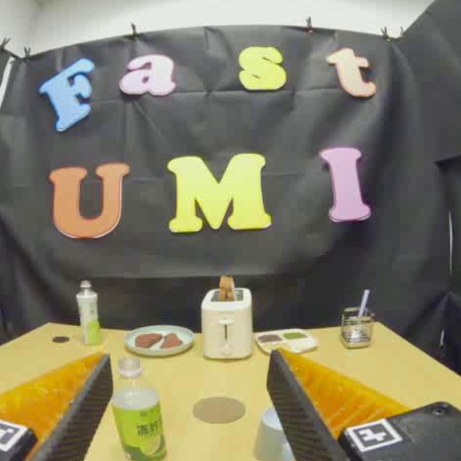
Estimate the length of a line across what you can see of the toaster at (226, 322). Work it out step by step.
Actual span ≈ 11.7 cm
Edge pixels: (201, 324), (251, 322)
Apparent span = √((251 − 201)² + (324 − 322)²) = 50 px
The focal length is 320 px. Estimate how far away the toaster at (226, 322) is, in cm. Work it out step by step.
Depth = focal length × actual span ÷ apparent span = 320 × 11.7 ÷ 50 = 74.9 cm
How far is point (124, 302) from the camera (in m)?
1.033
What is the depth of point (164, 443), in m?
0.308
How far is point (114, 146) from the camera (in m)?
1.090
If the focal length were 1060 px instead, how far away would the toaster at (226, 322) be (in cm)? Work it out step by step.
Depth = focal length × actual span ÷ apparent span = 1060 × 11.7 ÷ 50 = 248.0 cm
